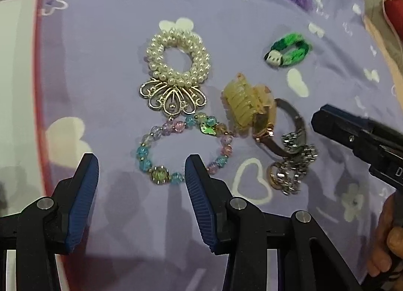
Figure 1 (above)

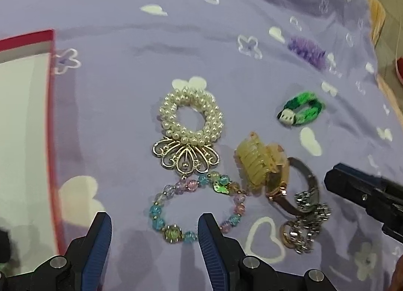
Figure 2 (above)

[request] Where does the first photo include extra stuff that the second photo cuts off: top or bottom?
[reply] bottom
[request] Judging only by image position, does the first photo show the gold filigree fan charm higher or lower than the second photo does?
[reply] higher
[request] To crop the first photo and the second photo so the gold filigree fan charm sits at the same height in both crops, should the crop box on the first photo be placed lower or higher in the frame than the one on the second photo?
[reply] higher
